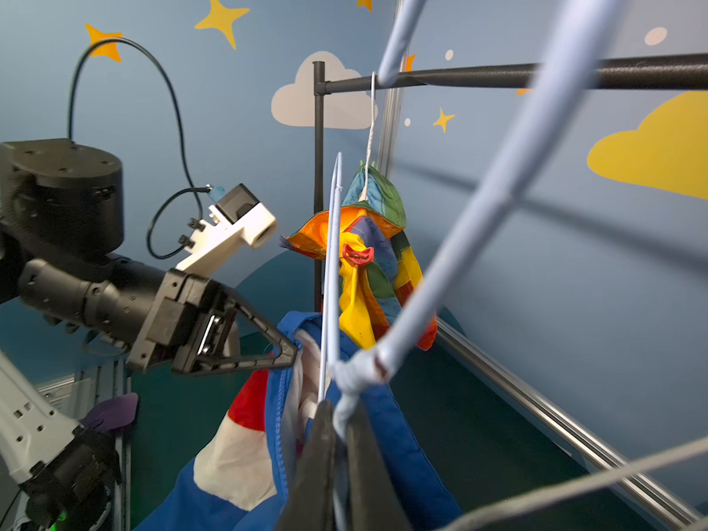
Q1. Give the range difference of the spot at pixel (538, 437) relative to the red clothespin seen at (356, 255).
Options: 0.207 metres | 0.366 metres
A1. 0.366 metres

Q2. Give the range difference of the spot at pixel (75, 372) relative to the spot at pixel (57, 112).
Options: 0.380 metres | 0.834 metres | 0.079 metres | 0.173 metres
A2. 0.173 metres

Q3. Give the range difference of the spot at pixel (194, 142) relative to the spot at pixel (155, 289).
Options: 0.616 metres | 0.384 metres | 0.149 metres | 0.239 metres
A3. 0.384 metres

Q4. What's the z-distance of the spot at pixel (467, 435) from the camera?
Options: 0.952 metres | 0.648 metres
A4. 0.648 metres

